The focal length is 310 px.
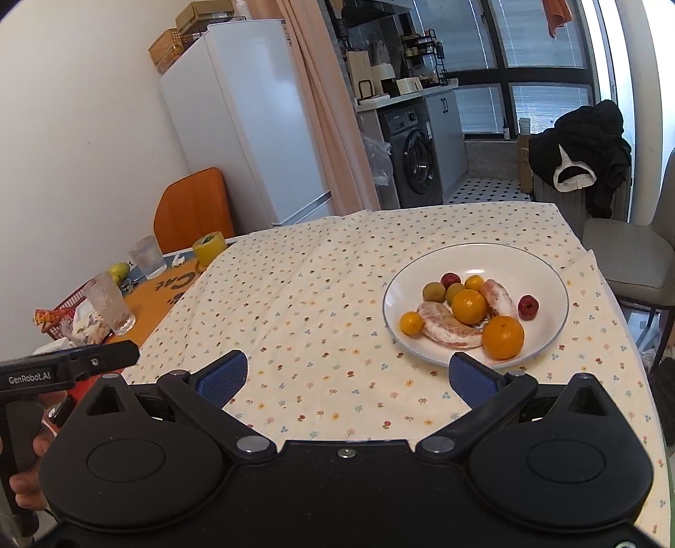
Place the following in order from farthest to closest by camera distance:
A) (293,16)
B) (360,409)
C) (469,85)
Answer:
(469,85) → (293,16) → (360,409)

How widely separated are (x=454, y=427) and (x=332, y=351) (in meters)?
0.306

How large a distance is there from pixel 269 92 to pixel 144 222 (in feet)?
2.674

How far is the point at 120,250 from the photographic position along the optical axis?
1.146 metres

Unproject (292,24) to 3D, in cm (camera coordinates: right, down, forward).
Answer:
(-23.9, -109.2, 100.1)

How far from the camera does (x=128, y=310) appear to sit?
54.3 centimetres

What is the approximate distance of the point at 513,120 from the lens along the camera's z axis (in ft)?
7.194

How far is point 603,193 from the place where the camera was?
32.94 inches

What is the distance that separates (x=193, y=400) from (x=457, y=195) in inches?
100.61

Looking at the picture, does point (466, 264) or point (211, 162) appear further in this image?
point (211, 162)

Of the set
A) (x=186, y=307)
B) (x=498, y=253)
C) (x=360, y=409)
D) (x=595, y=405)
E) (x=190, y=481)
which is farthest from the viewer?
(x=186, y=307)

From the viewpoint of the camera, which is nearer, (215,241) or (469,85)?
(215,241)

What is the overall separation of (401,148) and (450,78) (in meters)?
1.310

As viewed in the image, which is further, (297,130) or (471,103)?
(471,103)

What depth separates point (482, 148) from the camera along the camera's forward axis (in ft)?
8.008

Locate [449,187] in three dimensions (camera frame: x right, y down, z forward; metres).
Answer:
(0.811, -0.737, 2.362)

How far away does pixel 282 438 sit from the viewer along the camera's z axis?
27.4cm

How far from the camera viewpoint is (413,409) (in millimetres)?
266

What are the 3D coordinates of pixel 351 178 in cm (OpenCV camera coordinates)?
(1.4, -45.8, 138.9)

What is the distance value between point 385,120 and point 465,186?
1181mm

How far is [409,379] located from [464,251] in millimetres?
190

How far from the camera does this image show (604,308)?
0.276m

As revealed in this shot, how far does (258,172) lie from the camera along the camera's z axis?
108.5 cm
